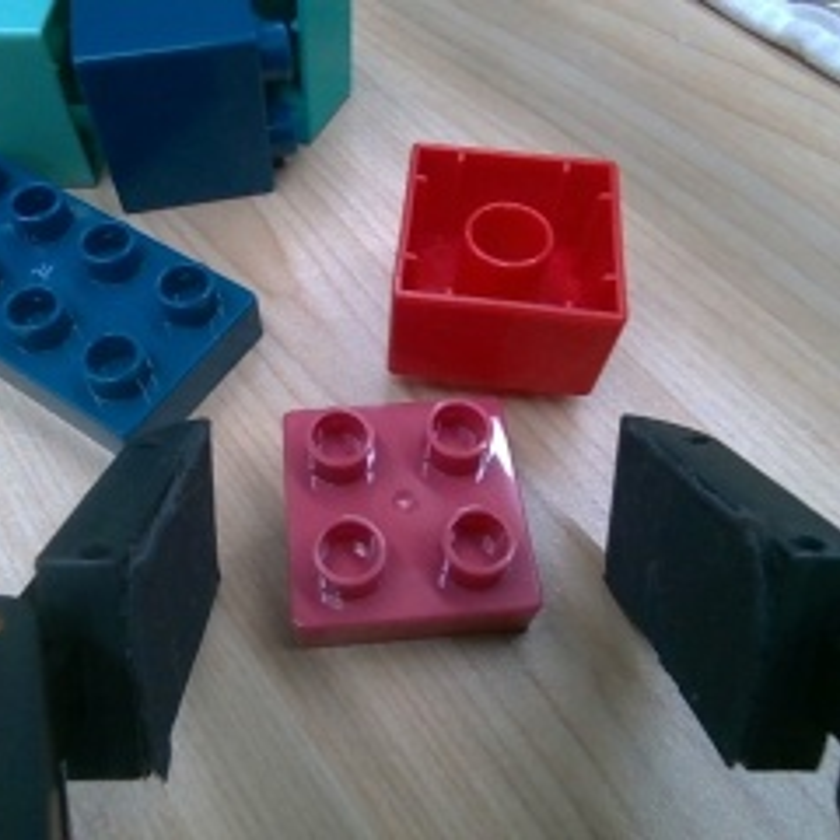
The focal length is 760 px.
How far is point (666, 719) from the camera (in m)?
0.097
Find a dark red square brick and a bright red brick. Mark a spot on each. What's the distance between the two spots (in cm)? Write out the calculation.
Dark red square brick: pixel (407, 519), depth: about 10.1 cm
Bright red brick: pixel (509, 267), depth: about 10.7 cm
Difference across the image: about 3.8 cm
Depth difference = 10.7 - 10.1 = 0.6 cm
Total distance = sqrt(difference across the image^2 + depth difference^2) = sqrt(3.8^2 + 0.6^2) = 3.8 cm
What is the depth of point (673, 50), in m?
0.168
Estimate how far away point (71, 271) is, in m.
0.124
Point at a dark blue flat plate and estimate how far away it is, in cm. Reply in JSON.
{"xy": [50, 292], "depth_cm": 11.6}
